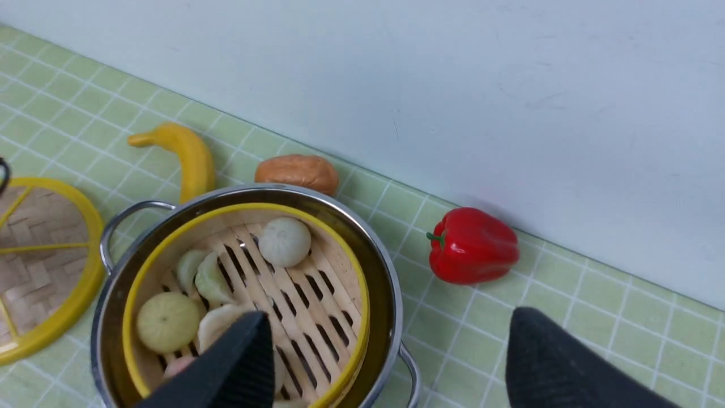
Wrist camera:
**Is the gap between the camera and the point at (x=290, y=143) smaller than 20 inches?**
no

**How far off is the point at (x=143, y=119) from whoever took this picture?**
26.5 inches

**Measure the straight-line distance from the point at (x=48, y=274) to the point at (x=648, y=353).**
25.0 inches

